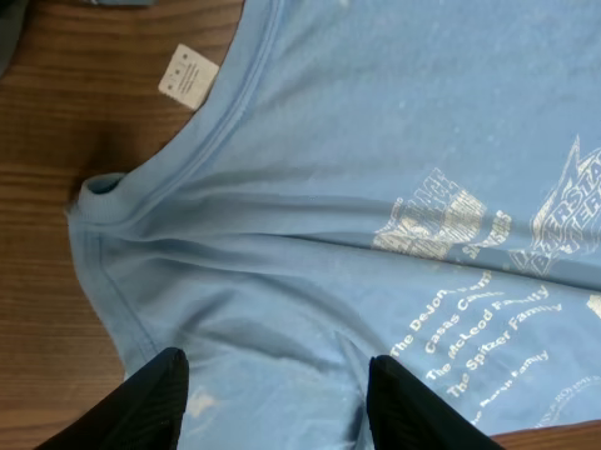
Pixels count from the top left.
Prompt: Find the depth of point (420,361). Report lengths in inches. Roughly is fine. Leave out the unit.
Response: 12

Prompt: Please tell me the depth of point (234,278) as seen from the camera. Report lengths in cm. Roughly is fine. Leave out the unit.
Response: 25

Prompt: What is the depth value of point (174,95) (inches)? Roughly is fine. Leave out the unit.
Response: 8

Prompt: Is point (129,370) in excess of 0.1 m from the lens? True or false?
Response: true

